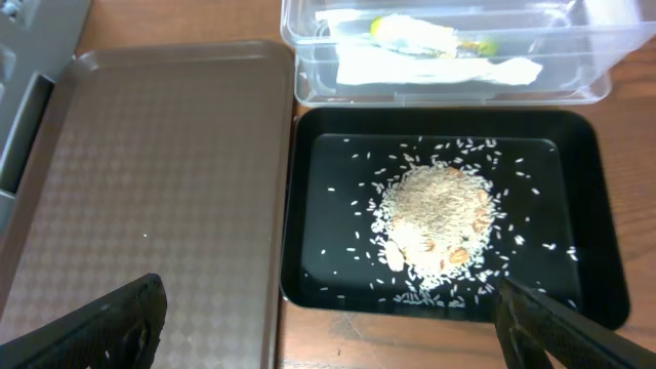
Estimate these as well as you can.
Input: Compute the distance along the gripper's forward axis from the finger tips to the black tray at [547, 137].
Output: about 24.8cm
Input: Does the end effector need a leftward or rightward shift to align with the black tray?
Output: right
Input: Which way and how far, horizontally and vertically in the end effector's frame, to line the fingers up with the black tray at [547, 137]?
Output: right: 22.1cm; down: 2.5cm
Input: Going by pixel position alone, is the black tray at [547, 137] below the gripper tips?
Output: no
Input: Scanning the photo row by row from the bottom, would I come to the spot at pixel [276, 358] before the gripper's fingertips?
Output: yes
